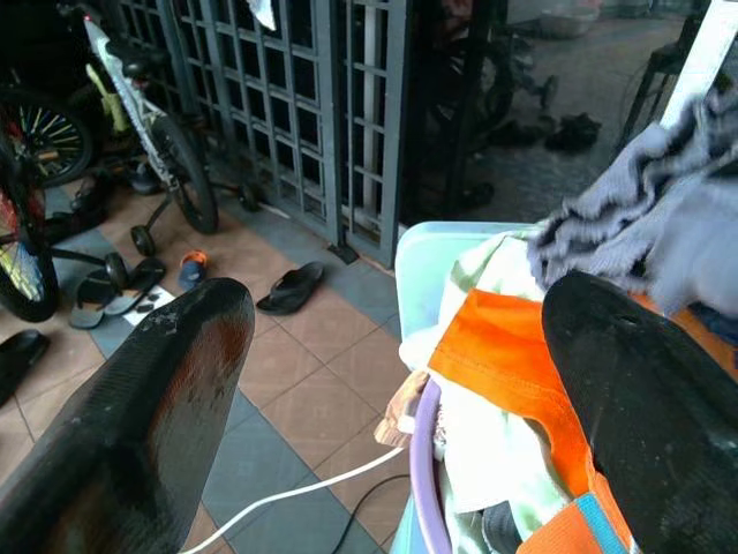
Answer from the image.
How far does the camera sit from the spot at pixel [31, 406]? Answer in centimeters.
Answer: 100.2cm
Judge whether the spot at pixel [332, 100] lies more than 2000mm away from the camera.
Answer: No
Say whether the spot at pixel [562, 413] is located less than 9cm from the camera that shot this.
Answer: No
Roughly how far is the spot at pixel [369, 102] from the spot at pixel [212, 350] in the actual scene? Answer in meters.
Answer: 1.121m
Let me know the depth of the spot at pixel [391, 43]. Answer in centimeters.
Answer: 98.7cm
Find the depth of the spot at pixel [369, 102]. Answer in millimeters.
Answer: 1115mm
